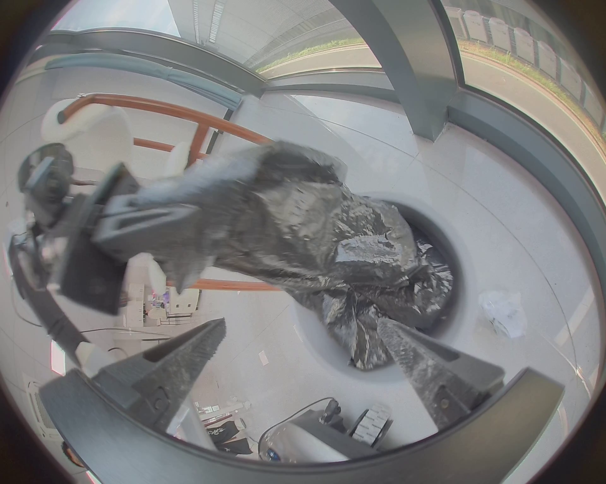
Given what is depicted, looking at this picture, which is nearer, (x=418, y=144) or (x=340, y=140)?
(x=418, y=144)

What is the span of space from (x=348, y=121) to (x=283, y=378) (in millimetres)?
940

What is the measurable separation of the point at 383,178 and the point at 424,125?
0.536ft

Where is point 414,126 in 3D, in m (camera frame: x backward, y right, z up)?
(-0.287, 0.267, 0.271)

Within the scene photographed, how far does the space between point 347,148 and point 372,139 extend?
0.259 feet

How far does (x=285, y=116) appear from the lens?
0.681m

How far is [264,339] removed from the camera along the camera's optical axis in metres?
0.634

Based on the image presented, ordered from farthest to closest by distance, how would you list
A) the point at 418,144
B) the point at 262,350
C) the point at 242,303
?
the point at 242,303 → the point at 262,350 → the point at 418,144

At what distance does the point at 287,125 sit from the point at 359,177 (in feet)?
1.652

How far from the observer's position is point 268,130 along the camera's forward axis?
31.40 inches

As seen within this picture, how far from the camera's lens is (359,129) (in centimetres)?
39.8

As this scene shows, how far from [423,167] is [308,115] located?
50.6 cm

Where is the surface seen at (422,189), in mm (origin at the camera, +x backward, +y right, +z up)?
(-285, 254, 110)

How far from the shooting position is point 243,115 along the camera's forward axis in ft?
3.970

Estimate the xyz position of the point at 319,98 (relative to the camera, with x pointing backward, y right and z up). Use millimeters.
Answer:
(-525, 73, 575)

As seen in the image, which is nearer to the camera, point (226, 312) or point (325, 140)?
point (325, 140)

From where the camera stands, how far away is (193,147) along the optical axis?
31.4 centimetres

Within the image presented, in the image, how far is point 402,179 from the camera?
31.6 cm

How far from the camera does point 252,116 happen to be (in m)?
1.038

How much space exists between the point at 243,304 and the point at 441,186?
90.3cm

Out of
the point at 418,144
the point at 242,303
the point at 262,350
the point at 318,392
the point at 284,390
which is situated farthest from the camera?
the point at 242,303

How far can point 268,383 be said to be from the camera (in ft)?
1.947
